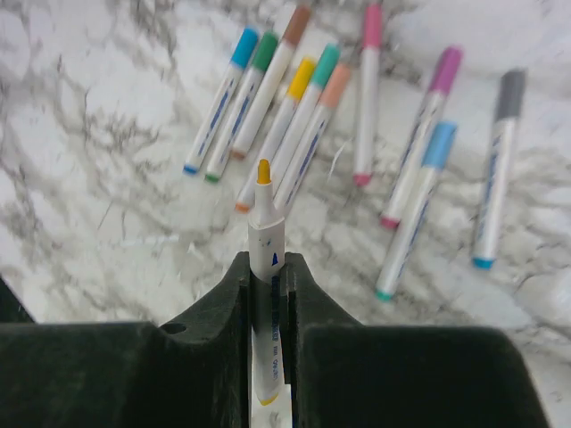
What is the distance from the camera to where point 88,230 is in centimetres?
32.5

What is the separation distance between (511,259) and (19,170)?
44.4 cm

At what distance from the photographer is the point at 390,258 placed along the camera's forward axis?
0.23 m

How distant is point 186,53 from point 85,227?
18.4cm

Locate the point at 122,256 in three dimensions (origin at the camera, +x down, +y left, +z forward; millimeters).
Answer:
(36, 147, 312)

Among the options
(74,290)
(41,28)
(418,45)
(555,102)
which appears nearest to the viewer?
(555,102)

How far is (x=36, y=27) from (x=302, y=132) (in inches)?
12.35

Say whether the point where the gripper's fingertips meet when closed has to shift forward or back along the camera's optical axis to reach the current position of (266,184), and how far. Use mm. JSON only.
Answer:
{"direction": "back", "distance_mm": 20}

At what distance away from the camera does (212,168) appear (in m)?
0.27

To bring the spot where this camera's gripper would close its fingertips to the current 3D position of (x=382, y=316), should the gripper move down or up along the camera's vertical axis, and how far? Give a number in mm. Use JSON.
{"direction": "down", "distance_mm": 51}

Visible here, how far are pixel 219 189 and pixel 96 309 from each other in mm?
167

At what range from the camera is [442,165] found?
0.22 metres

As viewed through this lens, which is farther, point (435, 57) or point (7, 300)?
point (7, 300)

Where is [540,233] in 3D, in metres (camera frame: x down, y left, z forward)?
(0.011, -0.154, 0.211)

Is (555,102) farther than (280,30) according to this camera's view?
No

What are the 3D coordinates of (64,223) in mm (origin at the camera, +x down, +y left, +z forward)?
(7, 214, 335)

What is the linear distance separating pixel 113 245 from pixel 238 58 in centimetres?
19.6

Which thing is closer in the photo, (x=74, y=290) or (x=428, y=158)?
(x=428, y=158)

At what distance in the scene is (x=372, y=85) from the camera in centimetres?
23.8

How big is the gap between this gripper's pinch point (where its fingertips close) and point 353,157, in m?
0.12

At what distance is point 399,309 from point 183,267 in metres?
0.17

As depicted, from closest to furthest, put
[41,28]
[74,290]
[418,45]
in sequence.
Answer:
[418,45] → [74,290] → [41,28]

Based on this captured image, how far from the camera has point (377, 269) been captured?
0.794 feet

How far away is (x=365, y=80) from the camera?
0.782 ft

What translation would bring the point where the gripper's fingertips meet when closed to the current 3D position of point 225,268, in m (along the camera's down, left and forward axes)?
(0.024, 0.042, 0.130)

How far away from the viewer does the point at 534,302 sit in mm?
211

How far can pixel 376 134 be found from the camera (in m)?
0.24
